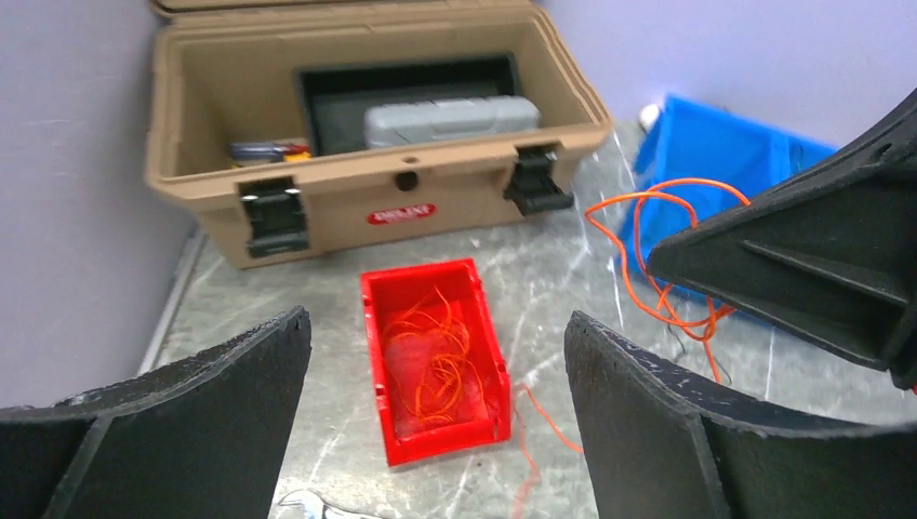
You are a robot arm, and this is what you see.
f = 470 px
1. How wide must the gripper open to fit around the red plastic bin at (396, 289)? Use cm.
around 12.1 cm
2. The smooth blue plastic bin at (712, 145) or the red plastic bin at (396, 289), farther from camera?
the smooth blue plastic bin
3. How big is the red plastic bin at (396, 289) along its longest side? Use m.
around 0.182 m
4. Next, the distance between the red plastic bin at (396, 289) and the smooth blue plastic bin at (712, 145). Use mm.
around 488 mm
